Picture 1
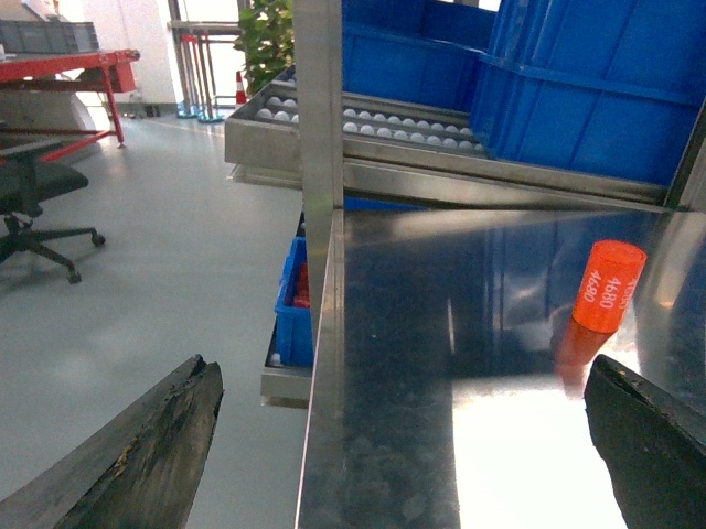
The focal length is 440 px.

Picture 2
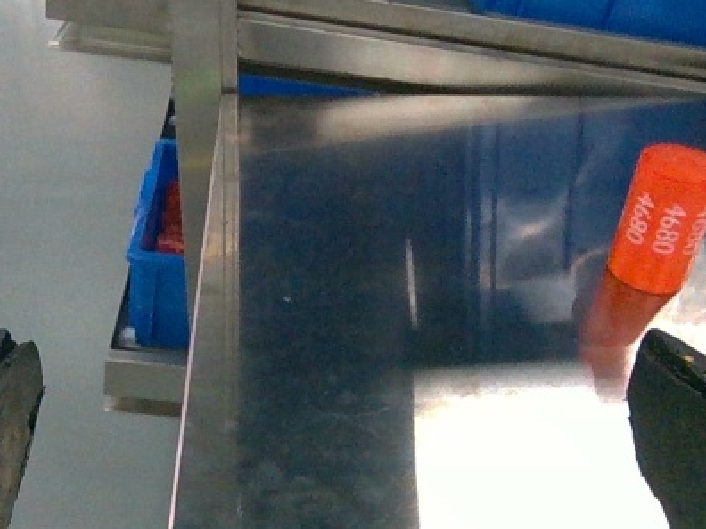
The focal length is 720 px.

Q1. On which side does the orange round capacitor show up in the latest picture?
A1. right

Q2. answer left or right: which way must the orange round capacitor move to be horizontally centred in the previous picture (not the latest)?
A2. left

